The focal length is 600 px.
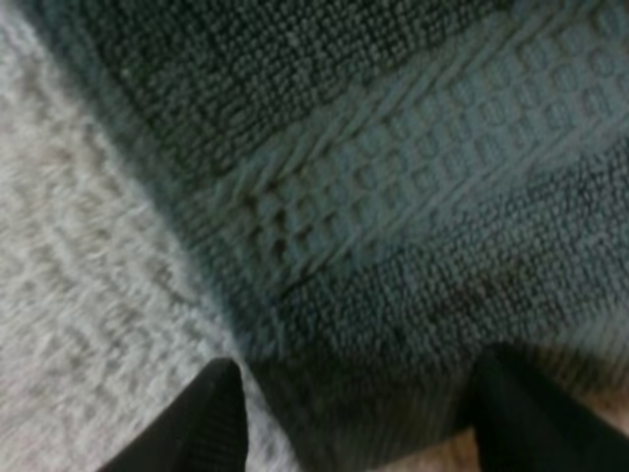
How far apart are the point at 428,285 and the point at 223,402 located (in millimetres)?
38

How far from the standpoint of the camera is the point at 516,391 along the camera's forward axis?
8.7 cm

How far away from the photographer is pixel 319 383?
0.356 ft

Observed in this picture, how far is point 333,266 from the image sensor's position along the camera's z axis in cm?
10.1

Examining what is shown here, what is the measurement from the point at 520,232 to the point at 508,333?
1.8 centimetres

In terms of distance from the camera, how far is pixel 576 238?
0.098 m

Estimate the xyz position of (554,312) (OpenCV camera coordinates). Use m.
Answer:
(0.038, 0.011, 0.100)

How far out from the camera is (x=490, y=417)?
96 millimetres

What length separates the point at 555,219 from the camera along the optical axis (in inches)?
3.83

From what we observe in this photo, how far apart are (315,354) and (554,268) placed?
43 millimetres

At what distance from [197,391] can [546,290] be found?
5.9 centimetres

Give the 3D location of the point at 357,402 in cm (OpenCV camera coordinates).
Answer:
(0.5, 2.8, 10.9)

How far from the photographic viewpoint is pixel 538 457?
0.078 meters

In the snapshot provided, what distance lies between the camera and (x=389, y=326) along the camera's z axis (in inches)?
4.06

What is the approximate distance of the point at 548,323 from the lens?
101 millimetres

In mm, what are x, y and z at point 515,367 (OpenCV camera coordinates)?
(29, 18, 92)

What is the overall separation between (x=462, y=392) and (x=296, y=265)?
37 millimetres
